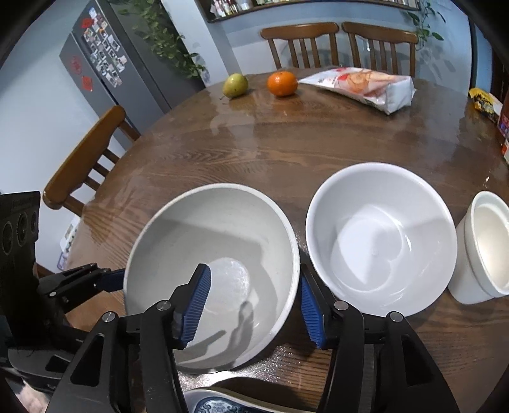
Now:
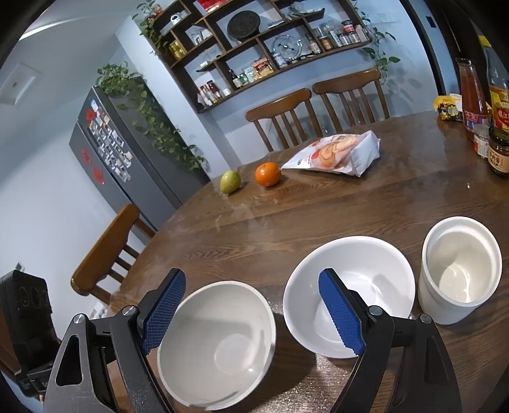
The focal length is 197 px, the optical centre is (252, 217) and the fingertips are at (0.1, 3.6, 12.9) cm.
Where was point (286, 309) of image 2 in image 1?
[310, 235]
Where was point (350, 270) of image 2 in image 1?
[377, 205]
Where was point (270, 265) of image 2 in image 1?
[276, 177]
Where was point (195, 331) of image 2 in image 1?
[181, 240]
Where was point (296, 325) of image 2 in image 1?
[320, 257]
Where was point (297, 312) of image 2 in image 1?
[320, 241]
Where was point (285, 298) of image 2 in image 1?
[309, 220]
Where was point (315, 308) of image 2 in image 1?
[333, 241]
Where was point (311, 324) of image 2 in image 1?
[327, 260]
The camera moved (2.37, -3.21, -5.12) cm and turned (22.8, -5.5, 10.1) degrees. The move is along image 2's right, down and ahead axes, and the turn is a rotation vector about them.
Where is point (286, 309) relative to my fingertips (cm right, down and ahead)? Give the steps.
In image 1: (310, 235)
Lens distortion: small
Without the rotation = (310, 235) rotated by (-22.8, 5.5, -10.1) degrees = (350, 309)
Shift in x = 350 - 286 = 64 px
Pixels from centre = 350 - 252 = 98 px
Depth = (focal length * move right - pixels from centre * move ahead) / shift = (197 * 2.37 - 98 * (-5.12)) / 64 = (466.89 - (-501.76)) / 64 = 968.65 / 64 = 15.1 cm
Right of the camera: about 2.8 cm
Down from the camera: about 7.8 cm
Offset = (right, down, depth) - fingertips = (2.8, 7.8, 15.1) - (0.1, 3.6, 12.9) = (2.7, 4.2, 2.2) cm
Between the fingers? no
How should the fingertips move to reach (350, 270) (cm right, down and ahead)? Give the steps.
In image 1: (377, 205)
Lens distortion: too large to triangulate
Depth: about 18.6 cm
Right of the camera: about 10.4 cm
Down from the camera: about 5.7 cm
Offset = (right, down, depth) - fingertips = (10.4, 5.7, 18.6) - (0.1, 3.6, 12.9) = (10.3, 2.1, 5.7) cm
Between the fingers? no
